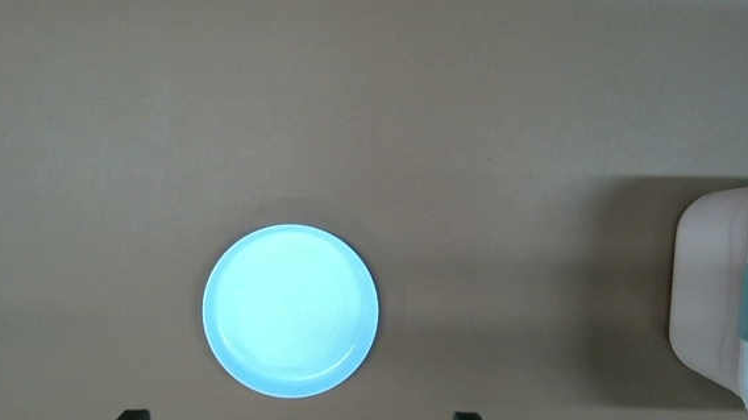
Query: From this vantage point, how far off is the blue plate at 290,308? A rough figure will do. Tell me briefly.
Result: About 55 centimetres from the camera.
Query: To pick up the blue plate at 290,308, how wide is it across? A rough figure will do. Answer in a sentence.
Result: It's about 19 centimetres across.
